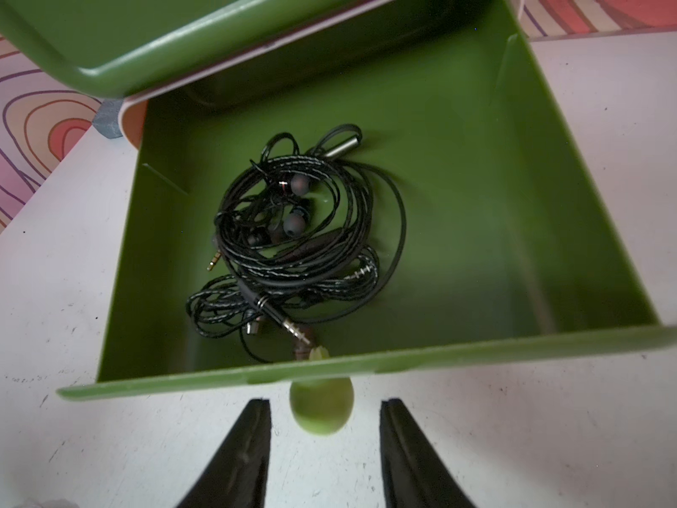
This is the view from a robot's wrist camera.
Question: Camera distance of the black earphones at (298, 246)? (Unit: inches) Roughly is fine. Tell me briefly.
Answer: Close to 5 inches.

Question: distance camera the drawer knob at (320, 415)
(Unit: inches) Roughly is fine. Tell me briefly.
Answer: Looks like 4 inches.

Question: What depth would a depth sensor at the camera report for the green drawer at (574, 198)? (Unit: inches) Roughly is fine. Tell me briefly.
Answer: About 4 inches.

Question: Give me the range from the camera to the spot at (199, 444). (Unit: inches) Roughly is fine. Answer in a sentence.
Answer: That's 8 inches.

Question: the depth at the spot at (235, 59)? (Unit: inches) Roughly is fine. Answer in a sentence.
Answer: It's about 5 inches away.

